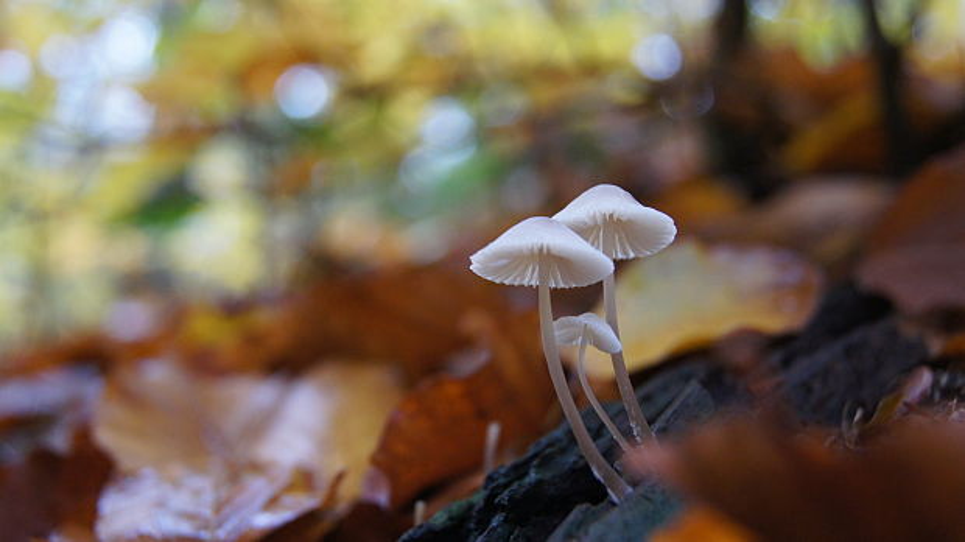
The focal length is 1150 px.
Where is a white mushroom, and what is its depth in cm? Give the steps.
Position in the image: (551, 270)
Edges: (526, 220), (617, 500)
Span in pixels = √((617 − 526)² + (500 − 220)²) = 294 px
Actual span ≈ 4.0 cm
Distance from the camera = focal length × actual span ÷ span in pixels = 1150 × 4.0 ÷ 294 = 15.6 cm
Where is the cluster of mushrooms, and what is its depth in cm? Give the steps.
Position in the image: (570, 268)
Edges: (573, 200), (614, 499)
Span in pixels = √((614 − 573)² + (499 − 200)²) = 302 px
Actual span ≈ 4.1 cm
Distance from the camera = focal length × actual span ÷ span in pixels = 1150 × 4.1 ÷ 302 = 15.6 cm
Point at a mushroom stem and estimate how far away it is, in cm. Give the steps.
Position in the image: (567, 401)
Edges: (542, 267), (614, 500)
Span in pixels = √((614 − 542)² + (500 − 267)²) = 244 px
Actual span ≈ 3.3 cm
Distance from the camera = focal length × actual span ÷ span in pixels = 1150 × 3.3 ÷ 244 = 15.6 cm
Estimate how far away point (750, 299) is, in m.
0.249
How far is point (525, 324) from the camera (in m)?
0.245
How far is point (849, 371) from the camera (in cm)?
20.5
